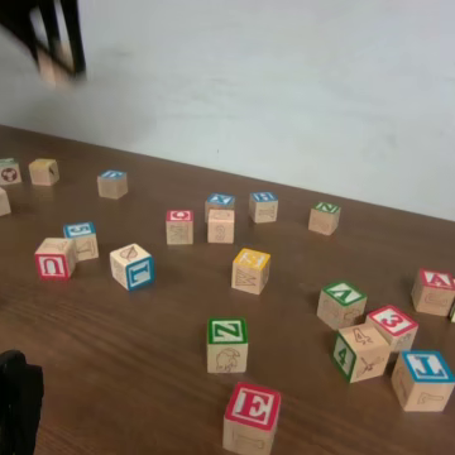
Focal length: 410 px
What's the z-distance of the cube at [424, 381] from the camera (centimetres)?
28.3 centimetres
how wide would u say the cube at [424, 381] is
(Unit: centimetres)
4.2 centimetres
